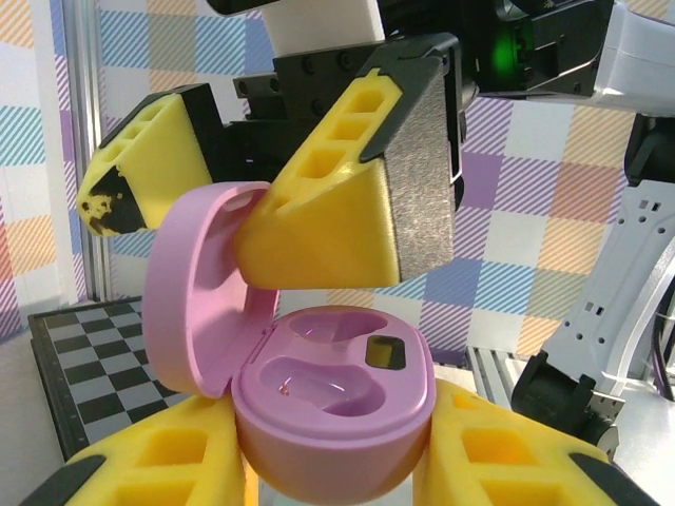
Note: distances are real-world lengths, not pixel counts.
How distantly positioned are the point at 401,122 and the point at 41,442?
53.6 cm

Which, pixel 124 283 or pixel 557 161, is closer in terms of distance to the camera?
pixel 557 161

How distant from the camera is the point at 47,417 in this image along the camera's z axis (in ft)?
1.578

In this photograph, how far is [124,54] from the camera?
28.52 inches

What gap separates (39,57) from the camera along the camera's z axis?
0.659 m

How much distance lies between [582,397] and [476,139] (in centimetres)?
42.9

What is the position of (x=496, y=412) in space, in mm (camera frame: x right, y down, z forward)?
(29, 28, 73)

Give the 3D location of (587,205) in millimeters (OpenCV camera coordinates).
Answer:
(411, -79, 657)

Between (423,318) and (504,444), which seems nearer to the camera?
(504,444)

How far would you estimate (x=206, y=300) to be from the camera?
0.283ft

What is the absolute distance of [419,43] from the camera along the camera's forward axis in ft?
0.375

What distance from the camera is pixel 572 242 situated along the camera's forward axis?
2.216 feet

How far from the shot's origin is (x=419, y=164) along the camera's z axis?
0.331 feet

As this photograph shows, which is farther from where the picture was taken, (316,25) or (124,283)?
(124,283)

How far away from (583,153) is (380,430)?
2.352ft

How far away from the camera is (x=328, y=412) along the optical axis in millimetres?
72

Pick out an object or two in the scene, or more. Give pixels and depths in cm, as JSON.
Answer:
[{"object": "lilac charging case", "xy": [332, 422], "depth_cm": 6.5}]

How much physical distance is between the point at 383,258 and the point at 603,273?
14.74 inches
